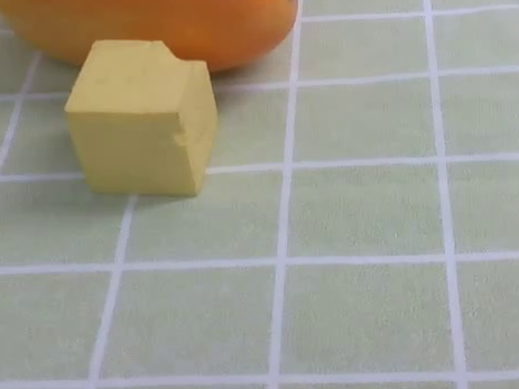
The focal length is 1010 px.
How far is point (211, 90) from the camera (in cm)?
32.9
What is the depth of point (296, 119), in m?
0.34
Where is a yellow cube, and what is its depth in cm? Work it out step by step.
Location: (142, 120)
Opposite edges: (137, 194), (145, 41)
Size in the image = sqrt((145 - 137)^2 + (194 - 41)^2) = 153 px
Actual size: about 4.8 cm
Distance from the camera = focal length * actual size / size in the image = 1010 * 4.8 / 153 = 31.7 cm
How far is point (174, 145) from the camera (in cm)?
30.1
